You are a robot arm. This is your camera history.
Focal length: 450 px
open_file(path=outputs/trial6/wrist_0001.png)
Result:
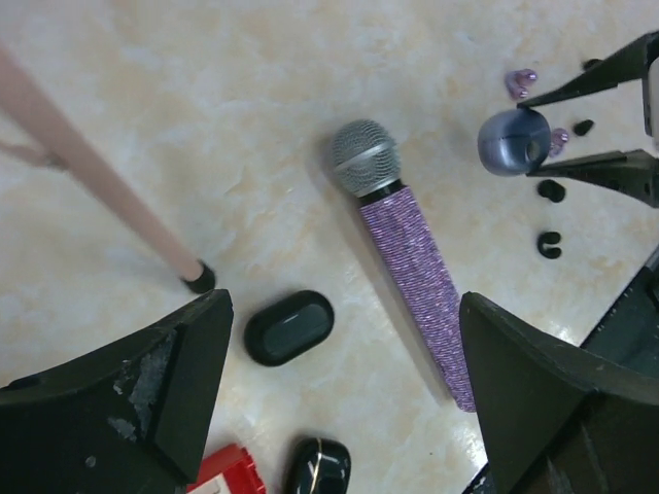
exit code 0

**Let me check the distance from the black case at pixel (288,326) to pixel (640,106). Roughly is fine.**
49 cm.

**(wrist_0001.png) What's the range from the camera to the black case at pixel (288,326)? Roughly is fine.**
30 cm.

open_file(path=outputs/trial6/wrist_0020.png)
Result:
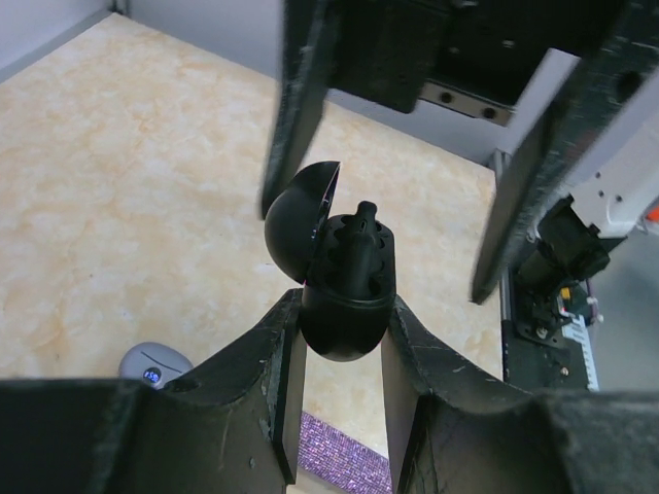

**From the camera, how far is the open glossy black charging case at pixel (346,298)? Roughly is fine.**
11 cm.

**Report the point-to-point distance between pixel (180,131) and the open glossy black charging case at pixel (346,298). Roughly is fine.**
57 cm.

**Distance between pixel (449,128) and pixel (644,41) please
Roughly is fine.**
73 cm.

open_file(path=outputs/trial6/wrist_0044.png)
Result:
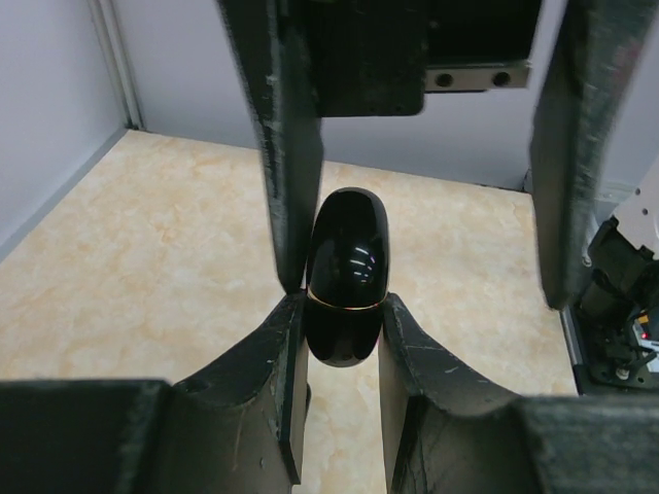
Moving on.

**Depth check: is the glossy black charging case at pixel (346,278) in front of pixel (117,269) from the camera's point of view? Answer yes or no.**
Yes.

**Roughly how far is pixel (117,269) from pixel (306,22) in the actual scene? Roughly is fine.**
51 cm.

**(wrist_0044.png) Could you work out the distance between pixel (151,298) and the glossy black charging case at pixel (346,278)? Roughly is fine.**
48 cm.

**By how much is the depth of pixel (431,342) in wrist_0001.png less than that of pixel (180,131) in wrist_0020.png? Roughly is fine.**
28 cm.

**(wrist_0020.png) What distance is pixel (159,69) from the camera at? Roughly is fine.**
69 cm.

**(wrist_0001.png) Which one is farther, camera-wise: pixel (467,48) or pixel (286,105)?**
Pixel (467,48).

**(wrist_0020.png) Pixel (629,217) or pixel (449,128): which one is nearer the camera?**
Pixel (629,217).

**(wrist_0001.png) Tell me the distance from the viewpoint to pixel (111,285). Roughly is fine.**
28 cm.

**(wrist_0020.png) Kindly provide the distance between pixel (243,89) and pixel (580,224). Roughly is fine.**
53 cm.

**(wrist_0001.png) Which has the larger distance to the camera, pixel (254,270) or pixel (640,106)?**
Pixel (640,106).

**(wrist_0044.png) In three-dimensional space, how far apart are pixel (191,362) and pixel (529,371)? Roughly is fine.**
38 cm.

